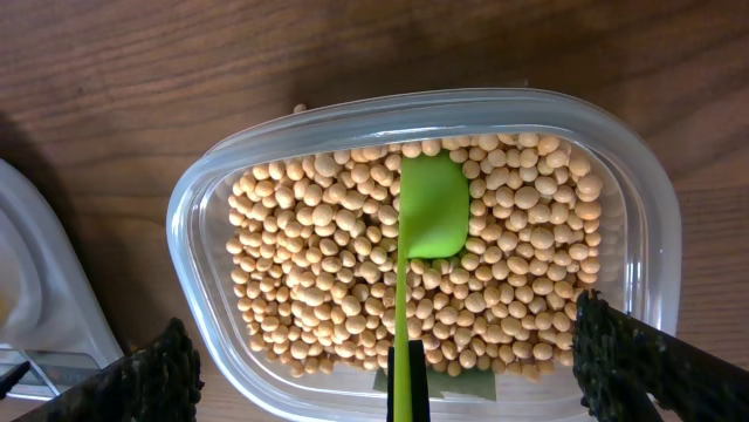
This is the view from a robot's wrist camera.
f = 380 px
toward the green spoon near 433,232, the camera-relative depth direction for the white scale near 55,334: closer
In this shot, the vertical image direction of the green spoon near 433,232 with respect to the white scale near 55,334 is up.
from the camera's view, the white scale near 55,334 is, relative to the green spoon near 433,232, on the left.
